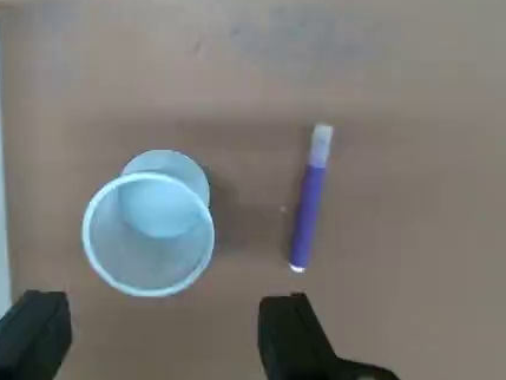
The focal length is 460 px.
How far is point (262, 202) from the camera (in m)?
0.402
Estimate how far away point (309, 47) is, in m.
0.373
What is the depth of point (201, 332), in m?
0.432
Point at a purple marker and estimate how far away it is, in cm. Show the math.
Position in the image: (307, 213)
Edges: (296, 272), (323, 125)
Size in pixels = sqrt((323 - 296)^2 + (272 - 125)^2) = 149 px
Physical size: about 13.2 cm
Depth = focal length * physical size / size in pixels = 460 * 13.2 / 149 = 40.8 cm
